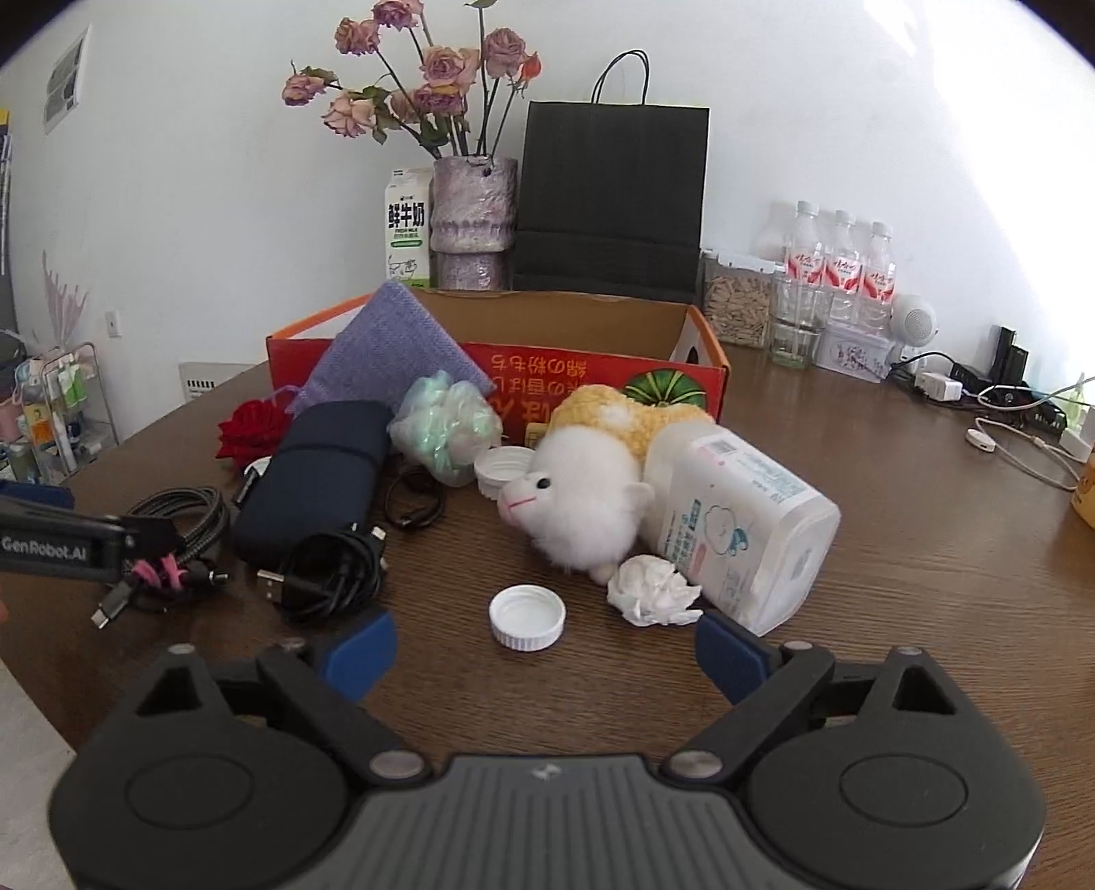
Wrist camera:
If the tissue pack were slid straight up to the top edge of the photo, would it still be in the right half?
yes
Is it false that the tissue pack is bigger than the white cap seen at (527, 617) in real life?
no
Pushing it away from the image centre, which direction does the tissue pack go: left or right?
right
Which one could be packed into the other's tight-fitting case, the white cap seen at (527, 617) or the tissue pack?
the white cap
